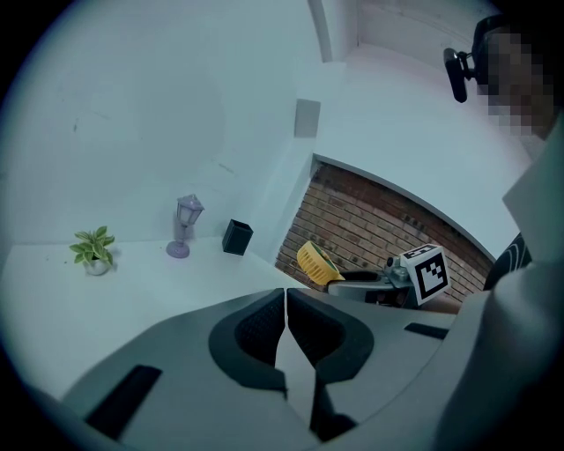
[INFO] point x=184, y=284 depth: 269 mm
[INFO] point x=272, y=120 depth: 537 mm
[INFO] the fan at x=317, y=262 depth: 187 mm
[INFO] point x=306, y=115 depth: 629 mm
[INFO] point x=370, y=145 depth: 640 mm
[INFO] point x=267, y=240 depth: 802 mm
